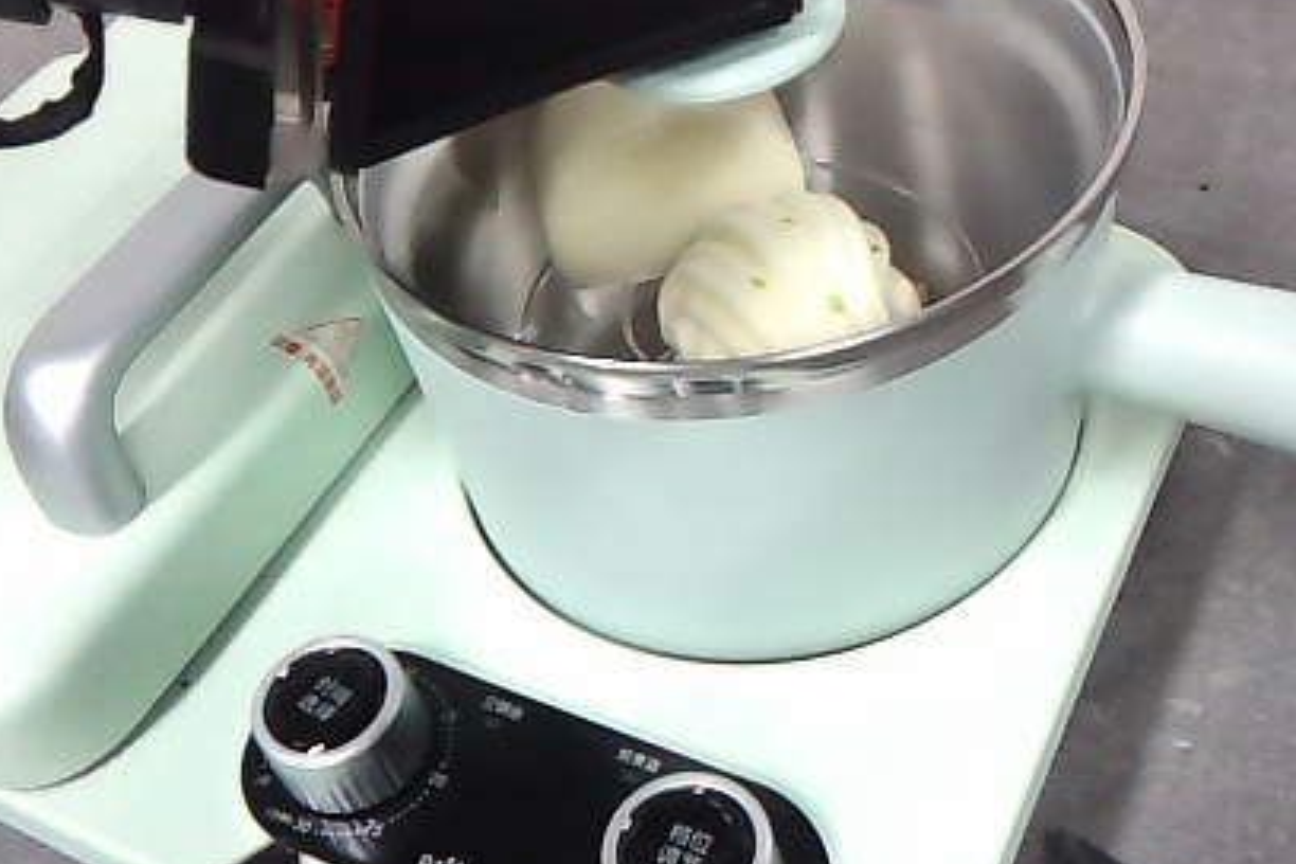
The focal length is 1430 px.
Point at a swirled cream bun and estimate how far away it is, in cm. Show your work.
Location: (792, 281)
Edges: (663, 313), (888, 244)
Apparent size = √((888 - 663)² + (313 - 244)²) = 235 px
Physical size ≈ 4.9 cm
Distance = focal length × physical size / apparent size = 1430 × 4.9 / 235 = 29.8 cm
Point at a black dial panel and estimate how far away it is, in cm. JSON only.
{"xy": [544, 846], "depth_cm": 29.3}
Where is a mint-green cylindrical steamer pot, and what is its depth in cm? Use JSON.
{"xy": [767, 468], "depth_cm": 26.2}
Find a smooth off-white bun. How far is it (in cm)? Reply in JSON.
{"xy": [624, 185], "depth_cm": 32.3}
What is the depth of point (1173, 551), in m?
0.381
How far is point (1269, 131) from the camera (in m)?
0.477
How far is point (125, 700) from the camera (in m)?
0.318
